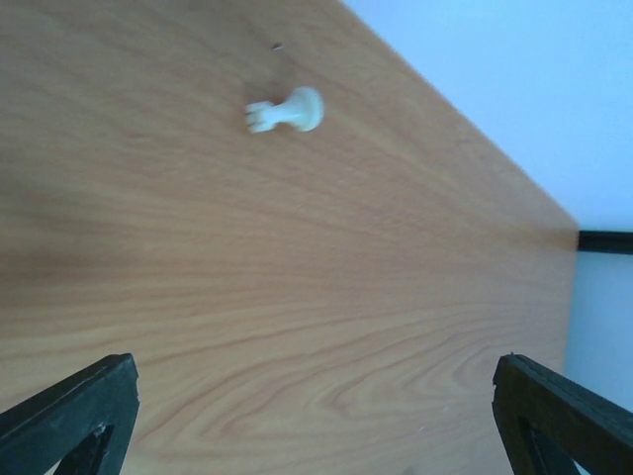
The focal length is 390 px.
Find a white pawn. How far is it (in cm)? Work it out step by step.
Location: (302, 111)
Opposite edges: (246, 110), (323, 108)
Apparent size = √((323 − 246)² + (110 − 108)²) = 77 px
True size ≈ 3.2 cm
Depth = focal length × true size ÷ apparent size = 390 × 3.2 ÷ 77 = 16.2 cm
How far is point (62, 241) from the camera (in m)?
0.109
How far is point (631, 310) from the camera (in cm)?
56.3
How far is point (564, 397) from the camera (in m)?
0.069
